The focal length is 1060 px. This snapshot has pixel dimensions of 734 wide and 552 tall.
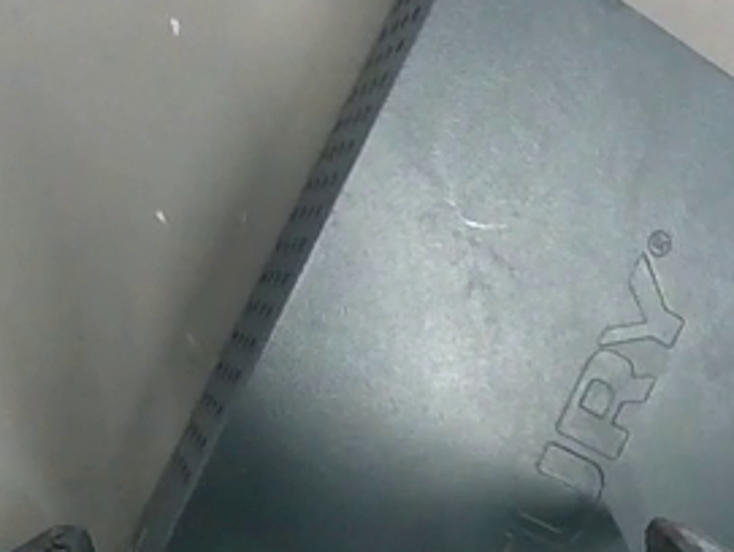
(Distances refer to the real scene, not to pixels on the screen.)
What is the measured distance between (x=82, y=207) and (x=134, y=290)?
0.56 inches

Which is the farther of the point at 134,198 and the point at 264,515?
the point at 134,198

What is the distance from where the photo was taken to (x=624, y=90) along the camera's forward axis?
0.150 m

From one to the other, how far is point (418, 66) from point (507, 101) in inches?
0.52

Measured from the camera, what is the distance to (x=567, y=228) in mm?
148

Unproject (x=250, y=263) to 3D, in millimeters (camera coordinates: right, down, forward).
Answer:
(-18, -2, 163)

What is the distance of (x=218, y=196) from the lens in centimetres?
16.2

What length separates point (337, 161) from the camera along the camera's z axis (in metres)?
0.150

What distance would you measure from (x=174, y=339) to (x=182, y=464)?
0.022m

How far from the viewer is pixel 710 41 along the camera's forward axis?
18.2cm

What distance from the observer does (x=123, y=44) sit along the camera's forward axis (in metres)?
0.158

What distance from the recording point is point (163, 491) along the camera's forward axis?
0.150 meters

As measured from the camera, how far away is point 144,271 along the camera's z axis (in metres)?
0.159

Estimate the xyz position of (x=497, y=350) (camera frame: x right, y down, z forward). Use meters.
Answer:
(0.018, 0.010, 0.145)

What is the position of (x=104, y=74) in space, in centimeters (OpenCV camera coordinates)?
(-3.8, -2.9, 15.8)

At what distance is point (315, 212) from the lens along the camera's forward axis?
0.482 ft

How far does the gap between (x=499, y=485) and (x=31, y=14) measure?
94 millimetres
